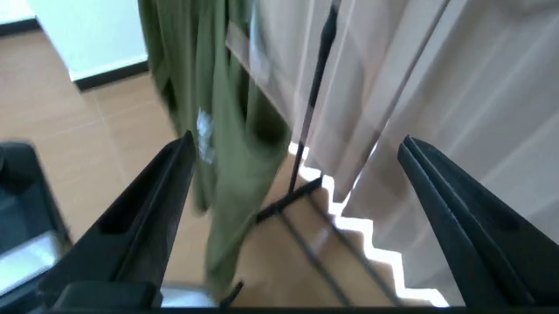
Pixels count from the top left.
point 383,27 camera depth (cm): 65
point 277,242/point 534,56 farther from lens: point 277,242
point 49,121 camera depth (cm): 148
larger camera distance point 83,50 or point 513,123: point 83,50
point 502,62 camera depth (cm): 52
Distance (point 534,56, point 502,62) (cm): 5
